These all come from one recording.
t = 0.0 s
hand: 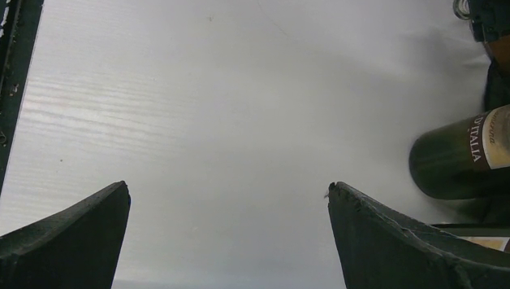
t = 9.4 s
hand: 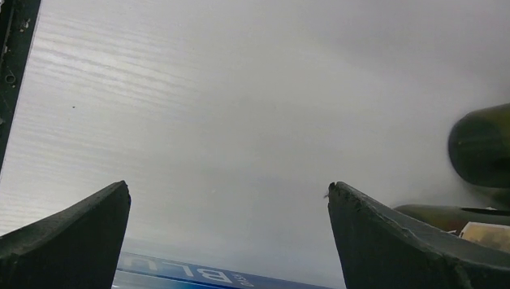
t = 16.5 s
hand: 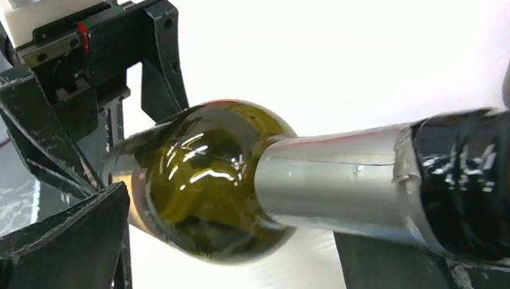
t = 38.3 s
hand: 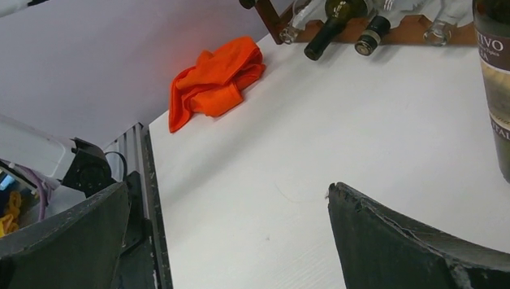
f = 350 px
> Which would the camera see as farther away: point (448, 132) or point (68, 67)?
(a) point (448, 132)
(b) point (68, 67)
(b) point (68, 67)
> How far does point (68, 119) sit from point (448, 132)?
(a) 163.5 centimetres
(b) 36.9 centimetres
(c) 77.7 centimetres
(c) 77.7 centimetres
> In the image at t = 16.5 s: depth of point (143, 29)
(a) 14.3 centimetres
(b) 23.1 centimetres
(b) 23.1 centimetres
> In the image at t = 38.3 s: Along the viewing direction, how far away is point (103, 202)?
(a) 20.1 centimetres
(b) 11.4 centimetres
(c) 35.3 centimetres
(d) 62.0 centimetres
(b) 11.4 centimetres
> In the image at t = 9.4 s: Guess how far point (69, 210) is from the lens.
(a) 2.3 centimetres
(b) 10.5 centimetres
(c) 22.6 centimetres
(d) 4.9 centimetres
(b) 10.5 centimetres
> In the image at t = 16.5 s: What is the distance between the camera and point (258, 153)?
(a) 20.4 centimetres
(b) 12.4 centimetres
(b) 12.4 centimetres
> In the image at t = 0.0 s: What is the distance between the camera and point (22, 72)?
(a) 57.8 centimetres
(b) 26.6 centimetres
(b) 26.6 centimetres
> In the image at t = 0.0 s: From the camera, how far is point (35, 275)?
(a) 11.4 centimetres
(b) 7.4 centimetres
(b) 7.4 centimetres
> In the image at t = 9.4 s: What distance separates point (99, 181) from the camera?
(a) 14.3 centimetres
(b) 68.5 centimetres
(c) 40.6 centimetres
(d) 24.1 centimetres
(d) 24.1 centimetres
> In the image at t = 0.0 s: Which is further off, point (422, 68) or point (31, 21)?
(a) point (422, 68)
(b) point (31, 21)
(a) point (422, 68)
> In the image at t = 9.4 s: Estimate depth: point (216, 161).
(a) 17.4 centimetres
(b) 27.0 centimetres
(b) 27.0 centimetres
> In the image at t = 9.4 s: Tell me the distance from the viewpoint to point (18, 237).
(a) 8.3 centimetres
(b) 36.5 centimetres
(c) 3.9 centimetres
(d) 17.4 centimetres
(a) 8.3 centimetres
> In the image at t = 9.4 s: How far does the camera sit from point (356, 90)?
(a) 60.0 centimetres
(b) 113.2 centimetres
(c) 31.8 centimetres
(c) 31.8 centimetres
